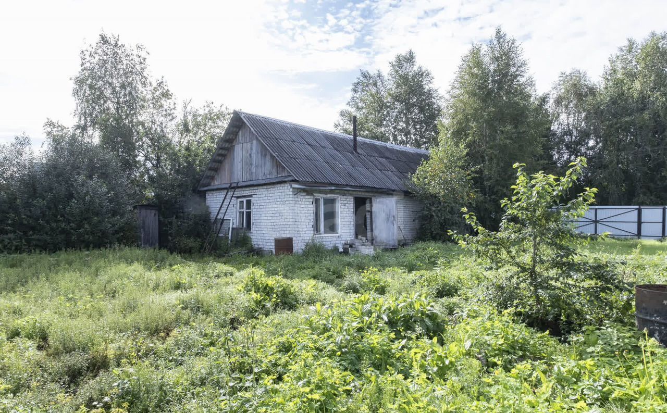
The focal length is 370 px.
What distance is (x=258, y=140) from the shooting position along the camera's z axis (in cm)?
1435

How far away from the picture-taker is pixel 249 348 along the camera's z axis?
4.30 metres

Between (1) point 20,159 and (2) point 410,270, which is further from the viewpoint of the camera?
(1) point 20,159

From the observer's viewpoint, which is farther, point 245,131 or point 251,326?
point 245,131

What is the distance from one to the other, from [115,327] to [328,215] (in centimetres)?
989

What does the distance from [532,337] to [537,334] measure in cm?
9

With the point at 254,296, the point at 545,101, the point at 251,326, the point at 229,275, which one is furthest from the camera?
the point at 545,101

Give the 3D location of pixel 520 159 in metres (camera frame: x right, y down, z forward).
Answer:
(10.10, -2.53, 20.09)

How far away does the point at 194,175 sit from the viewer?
17.0 metres

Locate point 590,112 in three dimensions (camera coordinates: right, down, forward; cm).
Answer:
(1817, -666, 2627)

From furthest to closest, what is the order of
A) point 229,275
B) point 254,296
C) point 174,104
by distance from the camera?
point 174,104, point 229,275, point 254,296

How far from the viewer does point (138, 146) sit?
1977 cm

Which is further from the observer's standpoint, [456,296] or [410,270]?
[410,270]

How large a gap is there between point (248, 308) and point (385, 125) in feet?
99.5

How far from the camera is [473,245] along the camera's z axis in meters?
5.57

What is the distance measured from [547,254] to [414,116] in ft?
98.0

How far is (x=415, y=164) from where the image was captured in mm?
21172

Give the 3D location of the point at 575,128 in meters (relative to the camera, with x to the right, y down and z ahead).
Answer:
(18.15, -5.87, 27.94)

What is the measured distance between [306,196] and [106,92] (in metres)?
15.7

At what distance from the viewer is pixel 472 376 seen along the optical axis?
3.27 m

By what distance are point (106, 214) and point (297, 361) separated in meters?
12.3

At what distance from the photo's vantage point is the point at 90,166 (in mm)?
14391

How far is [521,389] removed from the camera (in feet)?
9.63
